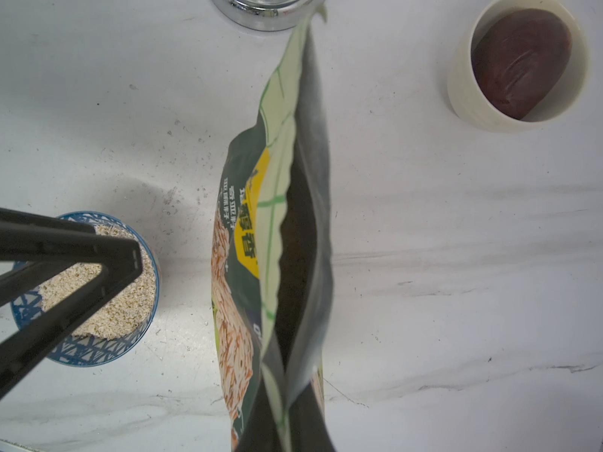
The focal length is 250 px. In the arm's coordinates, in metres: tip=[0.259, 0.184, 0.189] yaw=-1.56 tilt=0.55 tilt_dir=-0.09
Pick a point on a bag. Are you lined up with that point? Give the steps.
Bag: at (288, 421)
Where the gripper would land: (276, 291)
Offset right in the image ≈ -0.002 m
Offset up in the image ≈ 0.003 m
Image right, in the arm's axes = (cos(yaw), sin(yaw)) = (cos(-1.56), sin(-1.56)) = (0.011, -1.000)
Image up, in the arm's axes = (-sin(yaw), cos(yaw)) = (1.000, 0.011)
Move = offset right * image right + offset up * image up = -0.002 * (0.011, -1.000) + 0.003 * (1.000, 0.011) = (0.003, 0.002) m
Goal = tip + move = (0.259, 0.184) + (0.003, 0.002) = (0.262, 0.186) m
Length of the move = sqrt(0.003^2 + 0.002^2) = 0.004 m
Lined up (within 0.02 m)? 0.004 < 0.02, so yes
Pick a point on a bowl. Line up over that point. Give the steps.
Bowl: at (89, 350)
Where the gripper would land: (276, 291)
Offset right in the image ≈ -0.159 m
Offset up in the image ≈ -0.040 m
Image right, in the arm's axes = (cos(yaw), sin(yaw)) = (cos(-1.56), sin(-1.56)) = (0.011, -1.000)
Image up, in the arm's axes = (-sin(yaw), cos(yaw)) = (1.000, 0.011)
Move = offset right * image right + offset up * image up = -0.159 * (0.011, -1.000) + (-0.040) * (1.000, 0.011) = (-0.042, 0.159) m
Goal = tip + move = (0.259, 0.184) + (-0.042, 0.159) = (0.217, 0.343) m
Length of the move = sqrt((-0.042)^2 + 0.159^2) = 0.164 m
Lined up before moving (within 0.02 m)? 0.164 >= 0.02, so no
